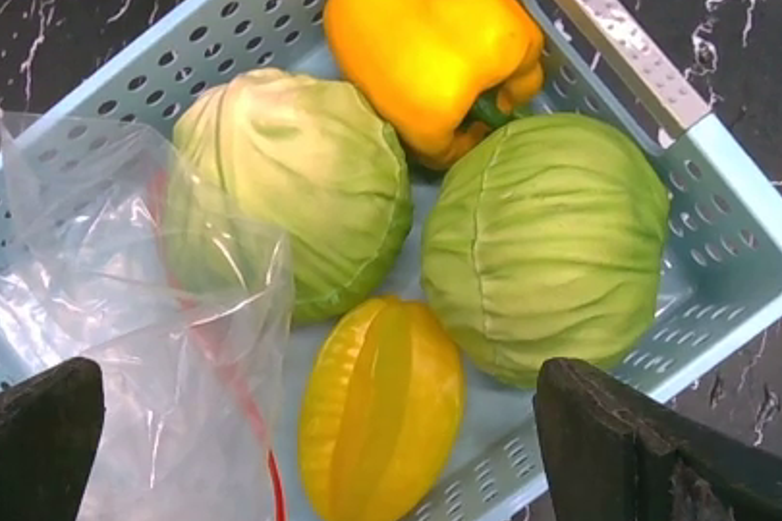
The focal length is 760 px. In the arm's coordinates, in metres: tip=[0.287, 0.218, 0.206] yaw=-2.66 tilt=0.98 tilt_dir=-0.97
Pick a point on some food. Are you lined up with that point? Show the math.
Food: at (387, 384)
Going straight down, the gripper lands at: (397, 365)
Offset right in the image ≈ -0.004 m
Offset up in the image ≈ -0.007 m
Image right, in the arm's axes = (cos(yaw), sin(yaw)) = (cos(-2.66), sin(-2.66)) = (-0.886, -0.463)
Image up, in the arm's axes = (-sin(yaw), cos(yaw)) = (0.463, -0.886)
Move = offset right × image right + offset up × image up = -0.004 × (-0.886, -0.463) + (-0.007) × (0.463, -0.886) = (0.000, 0.008) m
Target = tip + move = (0.287, 0.218) + (0.000, 0.008) = (0.287, 0.226) m
Length of the move = √(0.000² + 0.008²) = 0.008 m
Lined up (within 0.02 m)? 0.008 < 0.02, so yes
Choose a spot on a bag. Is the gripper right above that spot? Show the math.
Bag: at (194, 448)
Going straight down, the gripper lands at: (397, 365)
Offset right in the image ≈ -0.072 m
Offset up in the image ≈ -0.030 m
Image right, in the arm's axes = (cos(yaw), sin(yaw)) = (cos(-2.66), sin(-2.66)) = (-0.886, -0.463)
Image up, in the arm's axes = (-sin(yaw), cos(yaw)) = (0.463, -0.886)
Move = offset right × image right + offset up × image up = -0.072 × (-0.886, -0.463) + (-0.030) × (0.463, -0.886) = (0.050, 0.060) m
Target = tip + move = (0.287, 0.218) + (0.050, 0.060) = (0.337, 0.278) m
Length of the move = √(0.050² + 0.060²) = 0.078 m
Lined up (within 0.02 m)? 0.078 ≥ 0.02, so no
